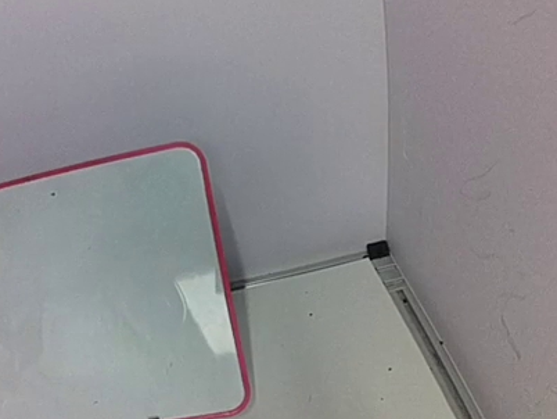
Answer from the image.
[request] What is the distance between the surface at (237, 373) and the surface at (125, 93), measured point to point? Answer in cm. Return JSON.
[reply] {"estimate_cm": 32.9}
[request] Any idea how far the surface at (518, 132) is from the surface at (439, 53)? Answer in cm. Return JSON.
[reply] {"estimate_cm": 13.5}
[request] Report the depth difference of the surface at (125, 93) with respect to the surface at (69, 298). Answer in cm. Return JSON.
[reply] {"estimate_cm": 6.8}
[request] Let me know the depth of the surface at (518, 132). Answer in cm. Return JSON.
[reply] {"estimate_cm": 32.5}
[request] Checking: how far is the surface at (171, 25) from my camera right now? Answer in cm. Return JSON.
[reply] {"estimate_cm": 48.2}
[request] need distance the surface at (171, 25) to the surface at (477, 293)
Answer in cm. Return JSON.
[reply] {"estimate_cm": 41.8}
[request] please estimate depth for the surface at (477, 293)
Answer in cm. Return JSON.
[reply] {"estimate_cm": 43.0}
